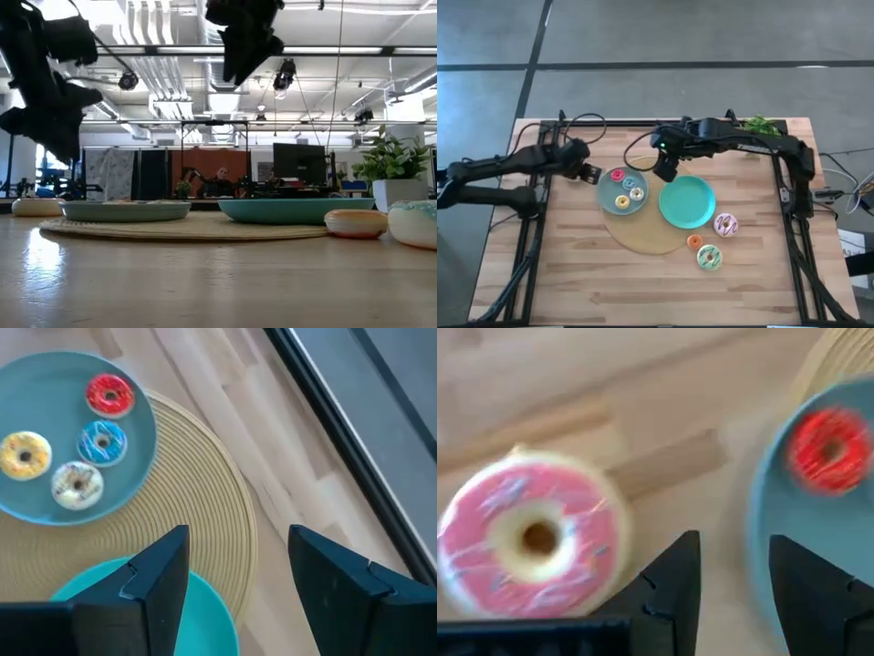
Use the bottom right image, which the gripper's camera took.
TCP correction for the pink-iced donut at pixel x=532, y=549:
3.6 inches left / 1.1 inches down
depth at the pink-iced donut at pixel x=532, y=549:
6.4 inches
